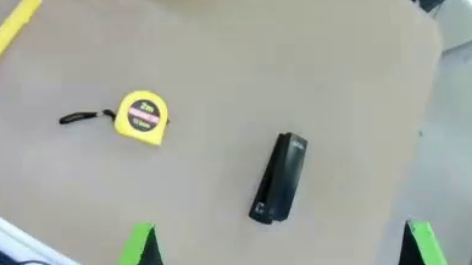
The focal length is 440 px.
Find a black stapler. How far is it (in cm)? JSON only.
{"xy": [271, 205], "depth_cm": 52.1}
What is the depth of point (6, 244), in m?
0.545
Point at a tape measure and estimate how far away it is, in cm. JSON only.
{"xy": [142, 119], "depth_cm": 50.5}
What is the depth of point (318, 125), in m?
0.622
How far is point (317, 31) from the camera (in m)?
0.652
